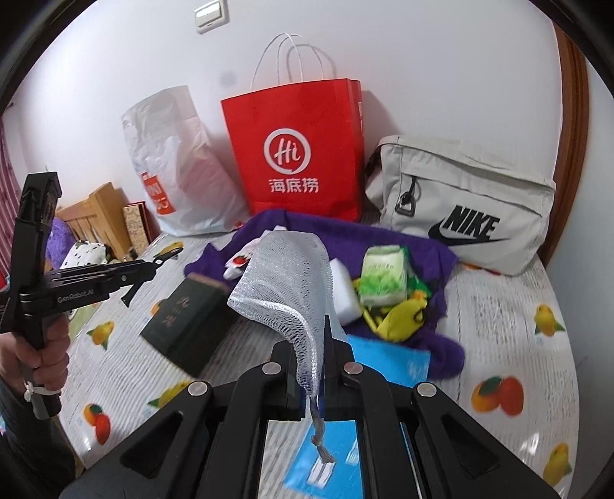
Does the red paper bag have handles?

Yes, it does.

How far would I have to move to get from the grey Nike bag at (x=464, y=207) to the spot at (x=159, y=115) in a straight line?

roughly 20.8 in

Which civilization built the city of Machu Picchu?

The Inca civilization built Machu Picchu.

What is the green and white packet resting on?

The green and white packet is resting on a purple cloth.

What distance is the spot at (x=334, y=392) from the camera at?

roughly 2.8 in

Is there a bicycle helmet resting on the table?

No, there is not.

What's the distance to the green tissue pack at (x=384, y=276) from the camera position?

roughly 10.4 in

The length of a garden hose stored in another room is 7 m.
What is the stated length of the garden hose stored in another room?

The stated length of the garden hose is 7 m.

